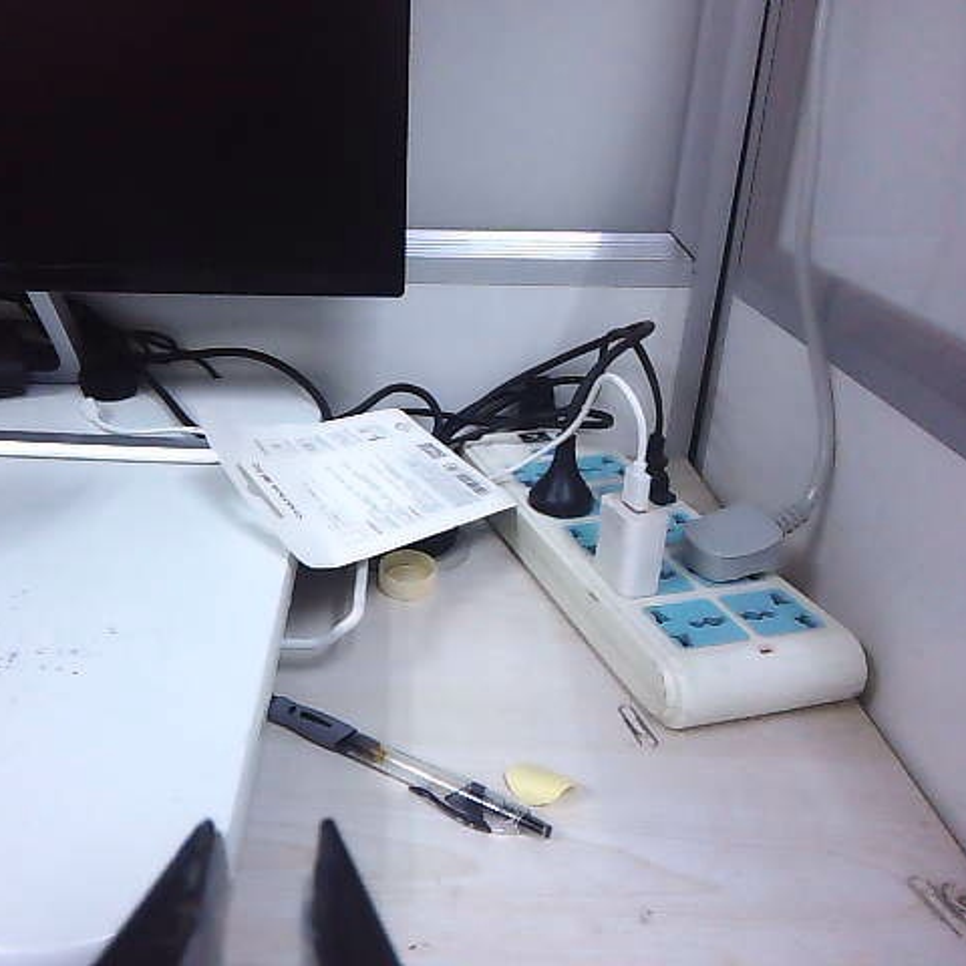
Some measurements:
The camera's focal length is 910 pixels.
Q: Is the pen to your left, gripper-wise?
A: no
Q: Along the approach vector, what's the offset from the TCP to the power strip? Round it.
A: 9 inches
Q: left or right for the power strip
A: right
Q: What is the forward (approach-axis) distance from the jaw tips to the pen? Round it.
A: 7 inches
